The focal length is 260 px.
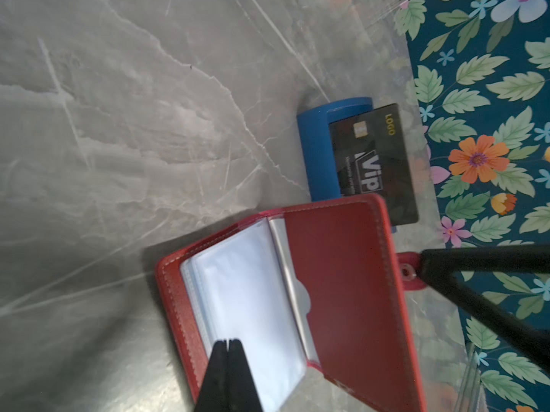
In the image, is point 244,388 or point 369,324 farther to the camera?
point 369,324

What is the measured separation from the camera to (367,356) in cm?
13.8

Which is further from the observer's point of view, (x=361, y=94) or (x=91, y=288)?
(x=361, y=94)

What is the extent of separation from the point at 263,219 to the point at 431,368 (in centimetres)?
39.2

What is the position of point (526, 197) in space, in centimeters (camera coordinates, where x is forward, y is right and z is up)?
(56.8, 45.9, 1.5)

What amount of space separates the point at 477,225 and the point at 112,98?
2.317 feet

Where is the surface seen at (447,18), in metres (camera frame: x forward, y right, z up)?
(0.596, 0.343, 0.359)

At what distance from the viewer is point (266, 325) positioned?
15.2 centimetres

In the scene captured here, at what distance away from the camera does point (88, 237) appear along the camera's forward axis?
94mm

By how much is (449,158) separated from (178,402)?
2.228 feet

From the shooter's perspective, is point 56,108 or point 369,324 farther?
point 369,324

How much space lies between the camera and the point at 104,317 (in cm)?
9.4

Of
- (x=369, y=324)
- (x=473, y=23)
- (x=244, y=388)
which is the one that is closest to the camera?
(x=244, y=388)

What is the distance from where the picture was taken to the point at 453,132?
61.5 centimetres

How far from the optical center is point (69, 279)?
0.087 meters

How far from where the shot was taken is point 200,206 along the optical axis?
0.453ft

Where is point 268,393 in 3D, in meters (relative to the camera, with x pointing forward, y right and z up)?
(0.149, -0.005, -0.101)

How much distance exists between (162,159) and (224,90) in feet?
0.223

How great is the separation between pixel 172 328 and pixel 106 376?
1.20 inches

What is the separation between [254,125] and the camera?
184 mm

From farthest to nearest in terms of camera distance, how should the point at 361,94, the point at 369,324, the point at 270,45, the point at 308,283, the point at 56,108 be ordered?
1. the point at 361,94
2. the point at 270,45
3. the point at 308,283
4. the point at 369,324
5. the point at 56,108

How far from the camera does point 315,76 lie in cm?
26.5

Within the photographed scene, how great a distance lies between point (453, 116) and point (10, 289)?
2.409 feet
